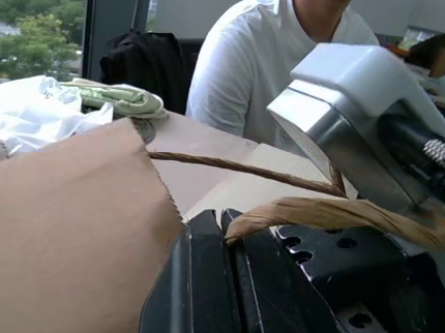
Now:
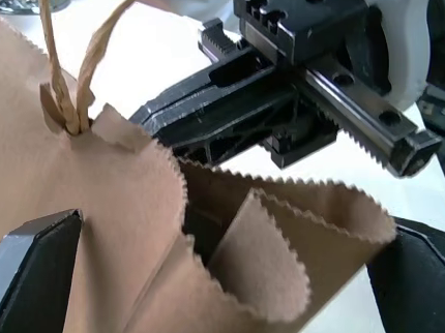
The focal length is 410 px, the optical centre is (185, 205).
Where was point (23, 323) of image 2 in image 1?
on the gripper
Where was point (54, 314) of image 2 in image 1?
on the gripper
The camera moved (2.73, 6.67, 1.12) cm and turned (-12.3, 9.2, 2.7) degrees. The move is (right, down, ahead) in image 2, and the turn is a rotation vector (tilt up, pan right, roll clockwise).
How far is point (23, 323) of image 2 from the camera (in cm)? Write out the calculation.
Match in image 1: it moves with the camera, so can't triangulate
Depth by eye: about 6.8 cm
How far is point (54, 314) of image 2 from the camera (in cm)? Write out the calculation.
Match in image 1: it moves with the camera, so can't triangulate
Depth by eye: about 8.0 cm
